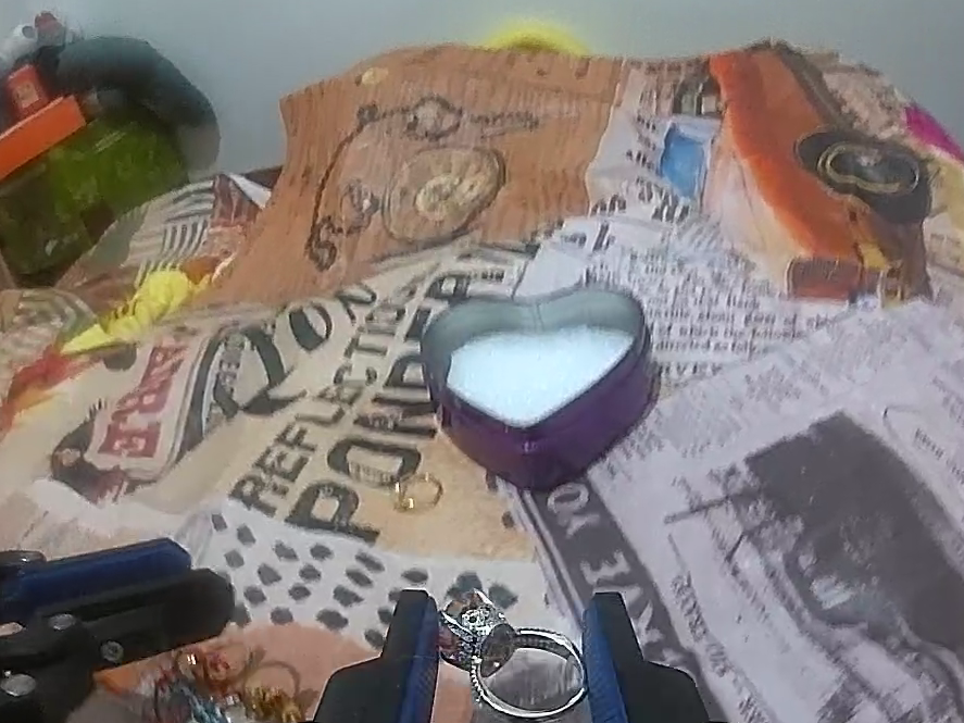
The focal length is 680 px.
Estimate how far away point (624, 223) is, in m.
0.469
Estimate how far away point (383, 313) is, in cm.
36.6
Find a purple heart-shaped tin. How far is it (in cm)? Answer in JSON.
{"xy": [554, 449], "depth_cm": 25.4}
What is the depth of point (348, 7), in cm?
130.1
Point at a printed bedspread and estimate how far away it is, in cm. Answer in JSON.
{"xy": [850, 518], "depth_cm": 21.7}
